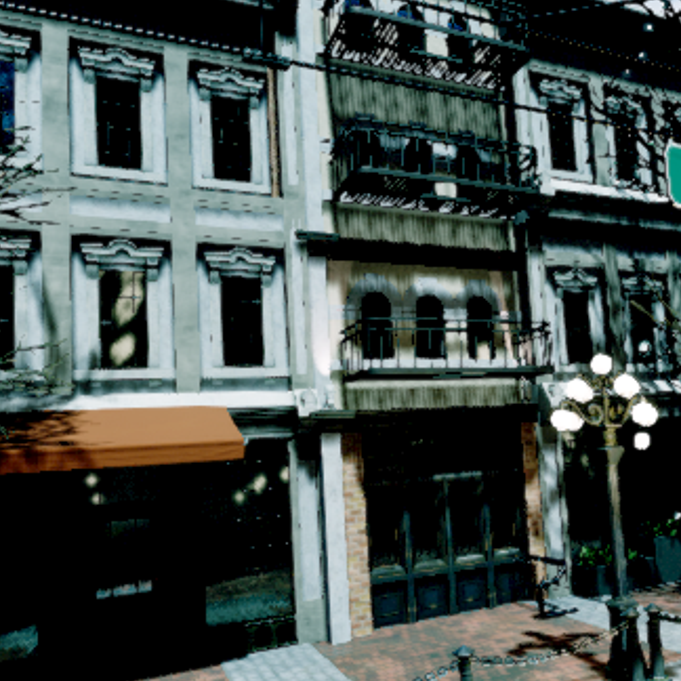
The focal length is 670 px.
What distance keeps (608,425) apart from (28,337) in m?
7.60

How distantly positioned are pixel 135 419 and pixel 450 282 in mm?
5675

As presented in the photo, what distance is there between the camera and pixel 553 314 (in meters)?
12.1

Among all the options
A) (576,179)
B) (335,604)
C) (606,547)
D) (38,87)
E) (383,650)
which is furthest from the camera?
(576,179)

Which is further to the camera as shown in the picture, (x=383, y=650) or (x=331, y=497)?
(x=331, y=497)

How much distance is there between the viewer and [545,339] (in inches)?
419

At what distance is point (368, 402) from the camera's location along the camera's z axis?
1101 cm

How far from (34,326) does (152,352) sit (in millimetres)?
1470

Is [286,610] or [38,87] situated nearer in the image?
[286,610]

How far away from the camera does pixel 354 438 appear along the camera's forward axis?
412 inches

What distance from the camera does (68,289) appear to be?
983 centimetres

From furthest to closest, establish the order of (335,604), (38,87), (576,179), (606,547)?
(576,179) > (606,547) > (38,87) > (335,604)

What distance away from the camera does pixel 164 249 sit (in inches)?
413

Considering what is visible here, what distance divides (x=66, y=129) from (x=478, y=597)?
948cm

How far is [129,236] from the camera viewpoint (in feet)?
33.5

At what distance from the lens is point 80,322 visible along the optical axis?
32.8 feet

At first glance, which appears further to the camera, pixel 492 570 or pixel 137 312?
pixel 492 570

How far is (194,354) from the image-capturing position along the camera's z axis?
33.2ft

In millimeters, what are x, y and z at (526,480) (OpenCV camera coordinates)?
(3274, 2459, 11218)

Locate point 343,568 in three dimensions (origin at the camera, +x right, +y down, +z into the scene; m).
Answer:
(0.10, 3.42, 9.91)

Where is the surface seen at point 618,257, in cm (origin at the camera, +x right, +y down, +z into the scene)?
(548, -161, 1259)

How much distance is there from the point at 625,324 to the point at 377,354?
5.12 meters

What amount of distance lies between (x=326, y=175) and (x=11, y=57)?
4.58 m
